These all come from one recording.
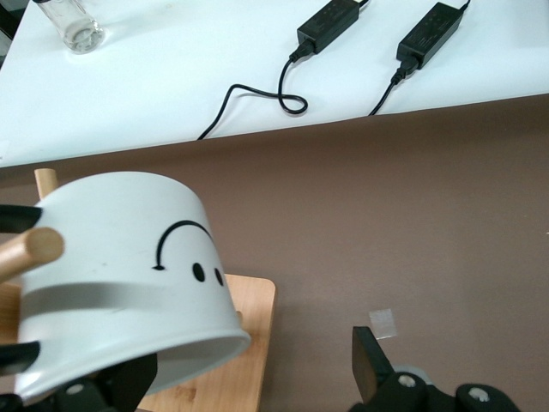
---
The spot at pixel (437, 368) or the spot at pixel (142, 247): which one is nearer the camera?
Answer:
spot at pixel (142, 247)
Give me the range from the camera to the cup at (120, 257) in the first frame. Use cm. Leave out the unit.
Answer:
13
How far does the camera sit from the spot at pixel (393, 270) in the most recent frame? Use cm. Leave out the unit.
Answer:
39
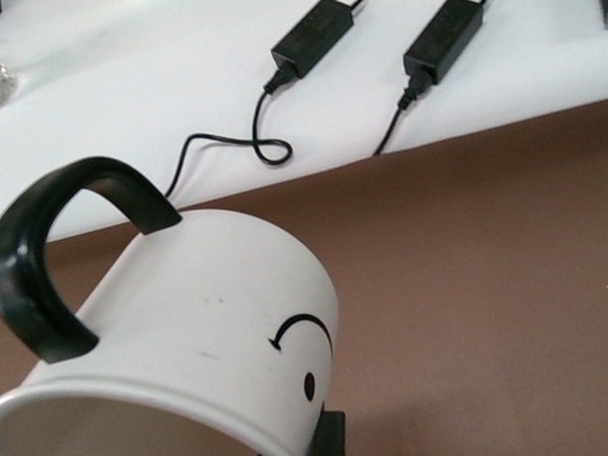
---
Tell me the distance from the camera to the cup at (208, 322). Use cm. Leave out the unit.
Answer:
13
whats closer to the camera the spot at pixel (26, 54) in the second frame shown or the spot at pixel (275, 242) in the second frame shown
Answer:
spot at pixel (275, 242) in the second frame shown
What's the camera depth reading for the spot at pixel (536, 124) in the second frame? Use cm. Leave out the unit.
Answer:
51
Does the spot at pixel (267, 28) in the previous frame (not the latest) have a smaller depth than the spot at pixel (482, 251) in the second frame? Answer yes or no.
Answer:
no
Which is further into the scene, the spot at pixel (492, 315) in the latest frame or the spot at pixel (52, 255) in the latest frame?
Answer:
spot at pixel (52, 255) in the latest frame
